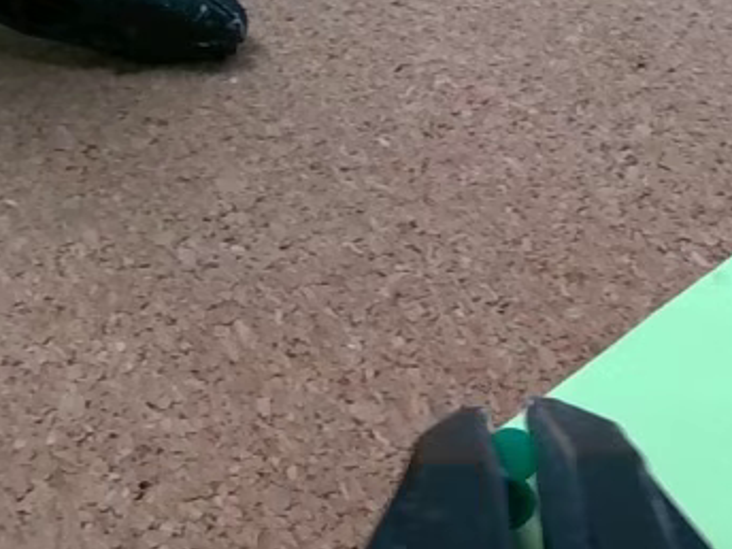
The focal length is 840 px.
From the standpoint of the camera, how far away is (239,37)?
0.566ft

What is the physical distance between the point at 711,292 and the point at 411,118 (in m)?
0.06

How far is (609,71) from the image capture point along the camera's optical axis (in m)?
0.16

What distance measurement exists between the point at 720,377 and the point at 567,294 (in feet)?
0.08

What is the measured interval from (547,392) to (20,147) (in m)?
0.11

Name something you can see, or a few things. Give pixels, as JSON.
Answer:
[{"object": "green pushpin", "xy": [516, 456]}]

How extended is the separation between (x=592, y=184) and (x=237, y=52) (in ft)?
0.26

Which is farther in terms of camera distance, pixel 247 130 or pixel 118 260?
pixel 247 130

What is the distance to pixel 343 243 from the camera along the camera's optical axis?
0.448 ft

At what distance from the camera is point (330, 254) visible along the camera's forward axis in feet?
0.44

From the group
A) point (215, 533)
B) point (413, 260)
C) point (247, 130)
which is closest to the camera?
point (215, 533)

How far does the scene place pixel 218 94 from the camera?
169 mm

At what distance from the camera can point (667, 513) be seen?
0.07 m

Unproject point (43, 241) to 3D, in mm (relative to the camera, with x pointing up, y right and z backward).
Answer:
(5, -54, -144)

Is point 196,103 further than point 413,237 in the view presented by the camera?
Yes

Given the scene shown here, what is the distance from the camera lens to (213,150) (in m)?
0.16

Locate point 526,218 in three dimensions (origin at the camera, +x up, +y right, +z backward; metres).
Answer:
(0.009, 0.026, -0.137)

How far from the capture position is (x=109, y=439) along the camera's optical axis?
0.12 m
